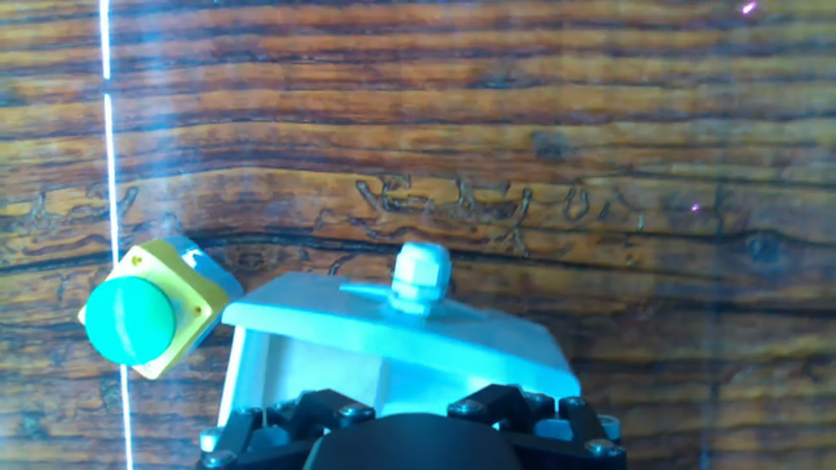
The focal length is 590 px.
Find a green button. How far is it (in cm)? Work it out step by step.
Pixel: (128, 317)
Opposite edges: (85, 321), (175, 321)
Apparent span = 175 - 85 = 90 px
Real span ≈ 5.7 cm
Depth = focal length · real span / apparent span = 590 · 5.7 / 90 = 37.4 cm
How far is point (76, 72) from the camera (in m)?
0.459
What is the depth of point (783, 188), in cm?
43.2
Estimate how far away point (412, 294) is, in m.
0.286
